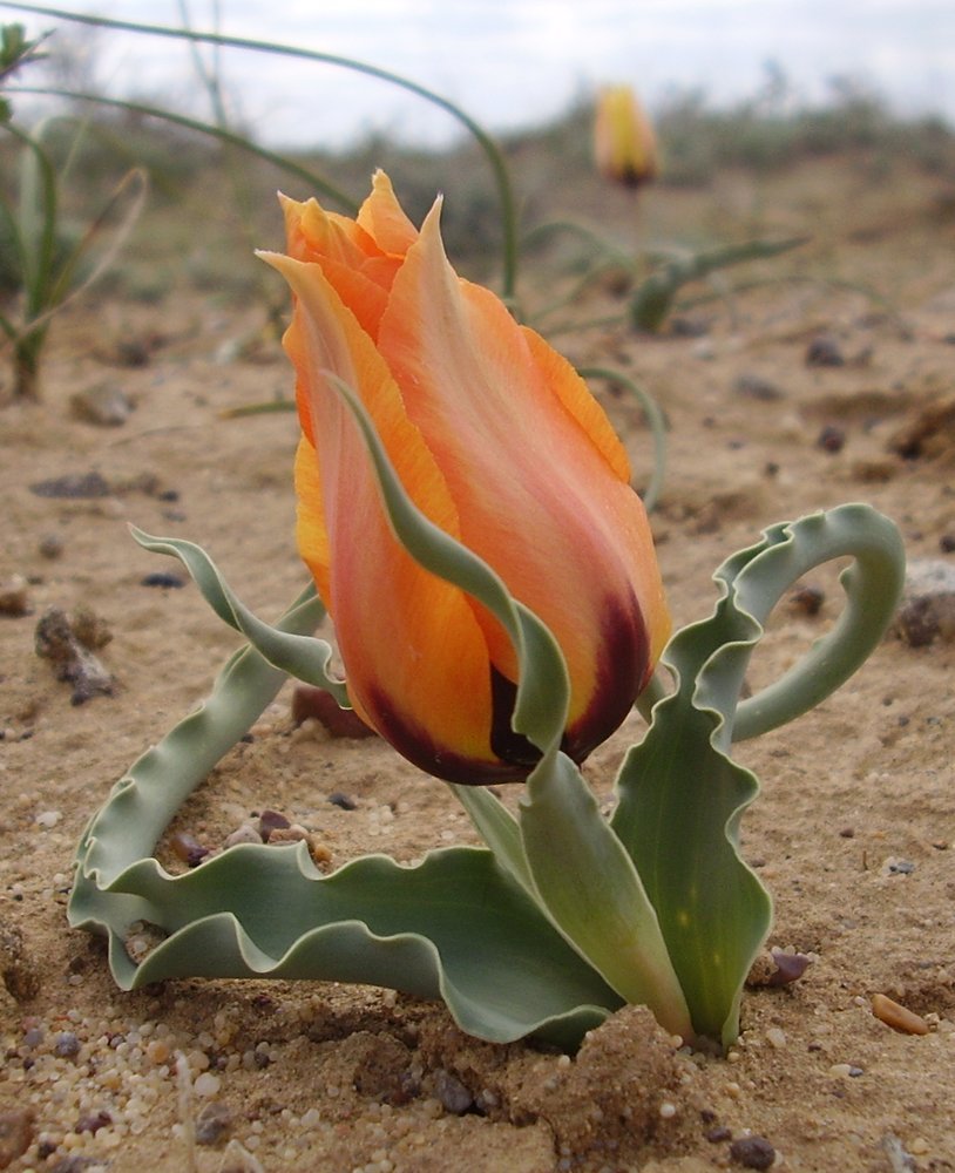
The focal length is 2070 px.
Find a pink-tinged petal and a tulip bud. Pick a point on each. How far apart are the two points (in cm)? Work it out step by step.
Pink-tinged petal: pixel (528, 480), depth ≈ 23.4 cm
Tulip bud: pixel (467, 482), depth ≈ 23.1 cm
Offset across the image ≈ 0.7 cm
Depth offset = 23.4 − 23.1 = 0.3 cm
Total distance = √(offset across the image² + depth offset²) = √(0.7² + 0.3²) = 0.8 cm
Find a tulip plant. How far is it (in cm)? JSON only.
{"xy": [480, 679], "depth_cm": 23.3}
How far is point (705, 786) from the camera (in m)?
0.26
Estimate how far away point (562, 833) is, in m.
0.24
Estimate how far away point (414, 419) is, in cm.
22.9
